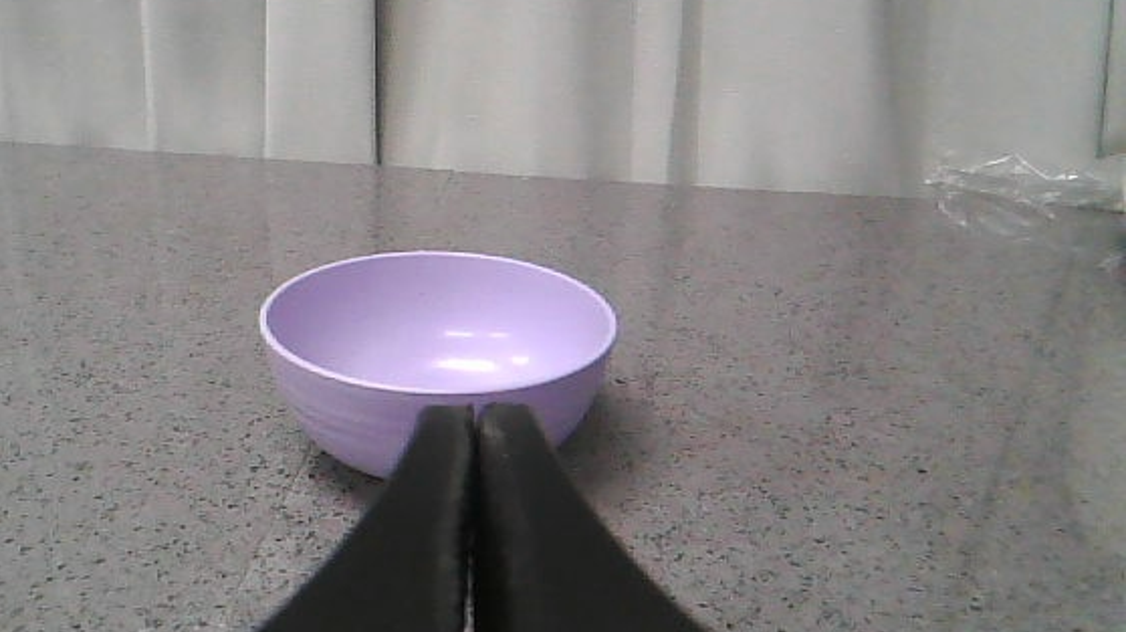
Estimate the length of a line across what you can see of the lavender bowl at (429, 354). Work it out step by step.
Actual span ≈ 12.5 cm
Edges: (277, 383), (614, 321)
Span in pixels = √((614 - 277)² + (383 - 321)²) = 343 px
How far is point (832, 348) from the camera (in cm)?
49.7
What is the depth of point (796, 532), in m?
0.346
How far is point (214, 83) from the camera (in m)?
0.813
